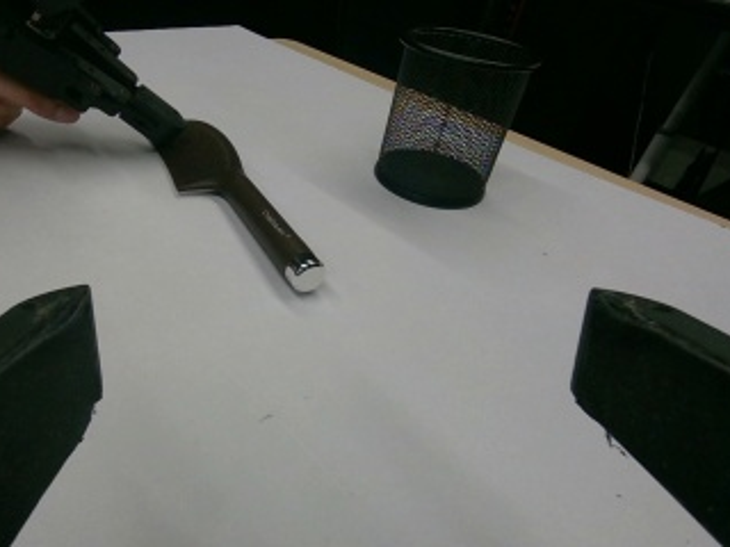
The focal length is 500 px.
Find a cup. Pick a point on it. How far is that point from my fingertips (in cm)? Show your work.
Where the fingertips would meet: at (332, 301), depth ≈ 11.2 cm
Cup: at (466, 69), depth ≈ 28.6 cm
Forward = object depth - fingertip depth = 28.6 - 11.2 = 17.4 cm
Right of the fingertips ≈ 9.1 cm
Down from the fingertips ≈ -12.4 cm
Distance = sqrt(forward^2 + right^2 + down^2) = sqrt(17.4^2 + 9.1^2 + (-12.4)^2) = 23.2 cm
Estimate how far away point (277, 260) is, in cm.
25.5
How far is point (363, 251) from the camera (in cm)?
28.8
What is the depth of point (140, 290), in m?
0.240
